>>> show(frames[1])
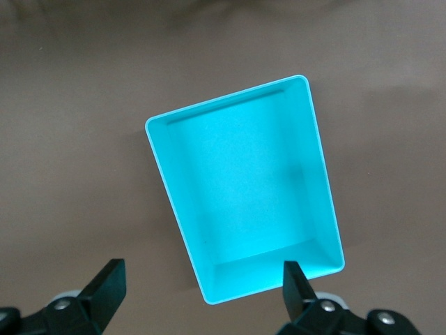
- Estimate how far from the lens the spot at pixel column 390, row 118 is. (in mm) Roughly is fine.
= 489
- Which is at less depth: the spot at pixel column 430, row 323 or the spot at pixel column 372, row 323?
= spot at pixel column 372, row 323
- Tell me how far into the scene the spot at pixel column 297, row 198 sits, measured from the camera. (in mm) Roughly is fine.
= 513
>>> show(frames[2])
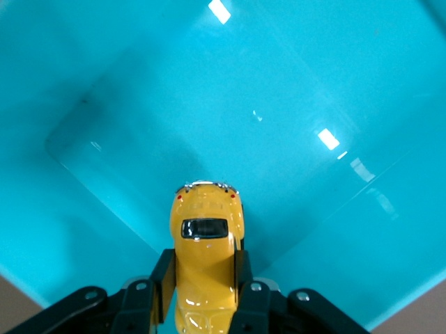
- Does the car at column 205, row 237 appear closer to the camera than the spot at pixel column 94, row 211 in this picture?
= yes
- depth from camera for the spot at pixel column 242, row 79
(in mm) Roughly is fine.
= 212
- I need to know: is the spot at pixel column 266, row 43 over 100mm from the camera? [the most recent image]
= yes
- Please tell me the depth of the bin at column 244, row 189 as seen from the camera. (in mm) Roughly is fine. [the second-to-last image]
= 509
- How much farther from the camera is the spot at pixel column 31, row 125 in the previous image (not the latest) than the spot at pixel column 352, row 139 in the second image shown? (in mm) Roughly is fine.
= 259
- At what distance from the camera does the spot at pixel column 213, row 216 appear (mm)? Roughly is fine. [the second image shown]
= 151
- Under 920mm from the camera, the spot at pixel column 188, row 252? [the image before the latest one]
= yes
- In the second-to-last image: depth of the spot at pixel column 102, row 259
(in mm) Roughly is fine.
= 534
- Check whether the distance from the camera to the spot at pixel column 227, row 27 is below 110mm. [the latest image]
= no
